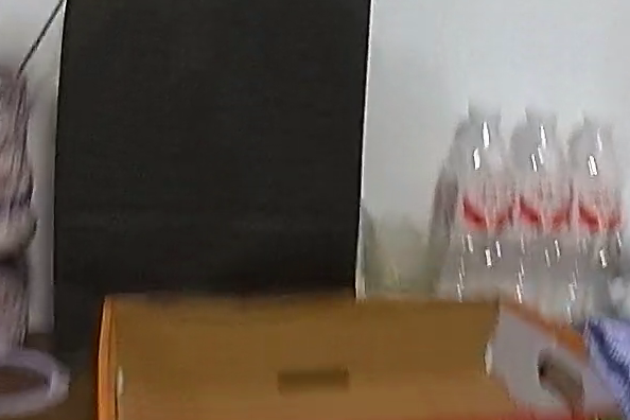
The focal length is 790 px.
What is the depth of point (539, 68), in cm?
78.6
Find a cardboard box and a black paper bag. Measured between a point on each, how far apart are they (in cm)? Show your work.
Cardboard box: at (205, 388), depth ≈ 62.0 cm
Black paper bag: at (210, 115), depth ≈ 62.5 cm
Offset across the image ≈ 22.1 cm
Depth offset = 62.5 - 62.0 = 0.5 cm
Distance = sqrt(offset across the image^2 + depth offset^2) = sqrt(22.1^2 + 0.5^2) = 22.1 cm
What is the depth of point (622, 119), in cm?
82.3
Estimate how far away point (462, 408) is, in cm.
61.7
